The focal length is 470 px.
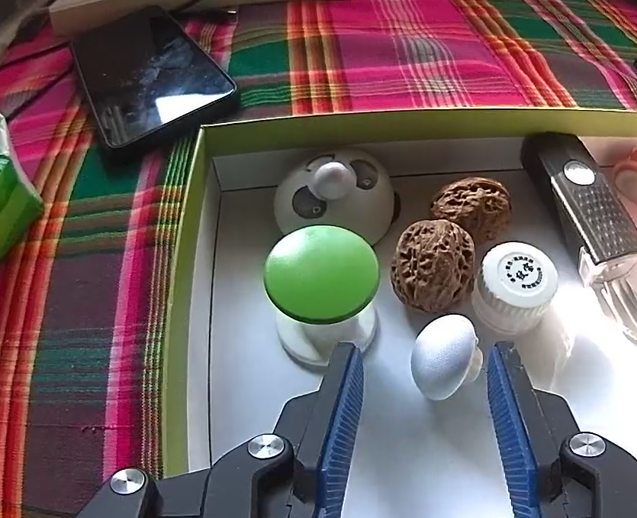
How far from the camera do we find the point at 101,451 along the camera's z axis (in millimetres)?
137

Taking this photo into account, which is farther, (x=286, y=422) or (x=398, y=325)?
(x=398, y=325)

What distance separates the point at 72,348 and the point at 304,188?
0.107 metres

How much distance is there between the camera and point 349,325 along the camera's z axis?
150mm

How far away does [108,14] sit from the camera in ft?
0.996

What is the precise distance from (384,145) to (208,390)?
0.111 meters

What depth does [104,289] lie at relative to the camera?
173mm

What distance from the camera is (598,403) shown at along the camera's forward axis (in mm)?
130

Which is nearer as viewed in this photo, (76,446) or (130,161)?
(76,446)

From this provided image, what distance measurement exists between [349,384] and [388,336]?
5.1cm

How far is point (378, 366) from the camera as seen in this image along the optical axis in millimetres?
147

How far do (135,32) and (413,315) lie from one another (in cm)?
26.2

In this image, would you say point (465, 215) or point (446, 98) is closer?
point (465, 215)

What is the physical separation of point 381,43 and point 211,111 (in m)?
0.112

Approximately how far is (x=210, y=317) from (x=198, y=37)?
21.4 cm

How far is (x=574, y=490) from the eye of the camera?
65mm

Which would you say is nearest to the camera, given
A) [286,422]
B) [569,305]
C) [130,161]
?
[286,422]

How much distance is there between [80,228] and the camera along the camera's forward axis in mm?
192

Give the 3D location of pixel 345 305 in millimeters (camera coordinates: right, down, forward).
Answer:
(7, 12, 126)

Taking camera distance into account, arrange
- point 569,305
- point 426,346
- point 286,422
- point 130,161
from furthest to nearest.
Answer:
point 130,161, point 569,305, point 426,346, point 286,422

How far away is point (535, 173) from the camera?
0.173m

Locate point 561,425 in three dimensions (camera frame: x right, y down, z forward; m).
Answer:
(0.046, 0.034, 0.079)

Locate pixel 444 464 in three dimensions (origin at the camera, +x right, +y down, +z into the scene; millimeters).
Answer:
(35, 62, 127)
